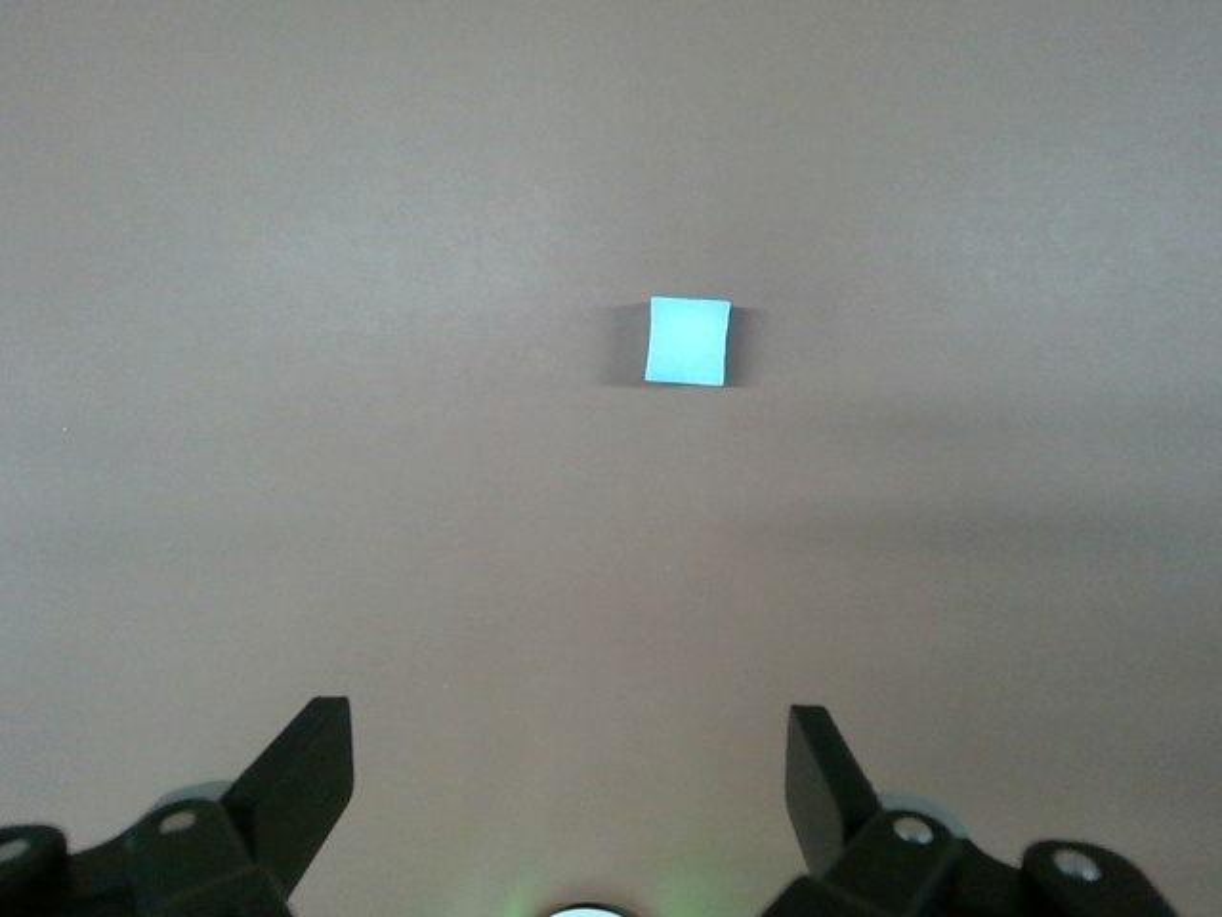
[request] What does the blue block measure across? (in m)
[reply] Around 0.056 m, I'd say.
